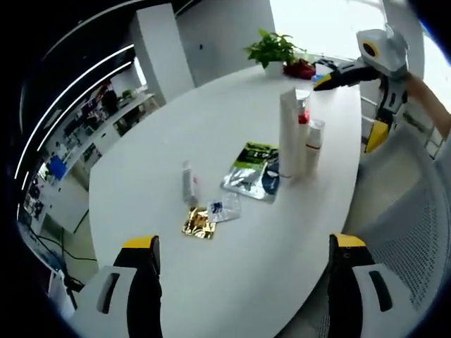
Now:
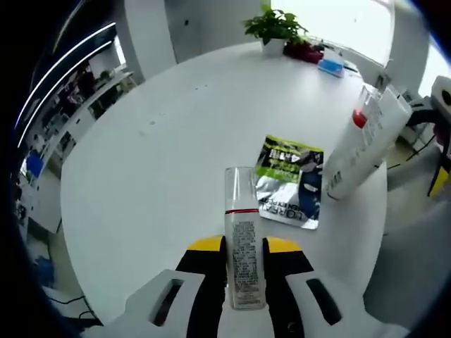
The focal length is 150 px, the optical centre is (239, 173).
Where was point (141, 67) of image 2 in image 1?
[162, 90]
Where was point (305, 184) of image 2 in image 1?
[268, 171]
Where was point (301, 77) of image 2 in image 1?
hidden
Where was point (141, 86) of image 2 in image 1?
[160, 110]
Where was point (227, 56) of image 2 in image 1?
[234, 81]
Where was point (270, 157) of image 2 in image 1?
[247, 155]
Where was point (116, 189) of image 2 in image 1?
[142, 180]
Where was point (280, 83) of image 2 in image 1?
[271, 102]
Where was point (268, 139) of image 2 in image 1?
[248, 144]
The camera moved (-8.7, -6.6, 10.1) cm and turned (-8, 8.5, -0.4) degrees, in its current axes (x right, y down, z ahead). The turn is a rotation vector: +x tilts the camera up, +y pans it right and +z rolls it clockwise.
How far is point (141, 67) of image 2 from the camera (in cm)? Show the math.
Match in image 1: (162, 90)
Lens distortion: too large to triangulate
Depth by eye ≈ 144.3 cm
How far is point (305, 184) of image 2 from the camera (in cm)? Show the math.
Match in image 1: (268, 171)
Lens distortion: too large to triangulate
Depth by eye ≈ 21.8 cm
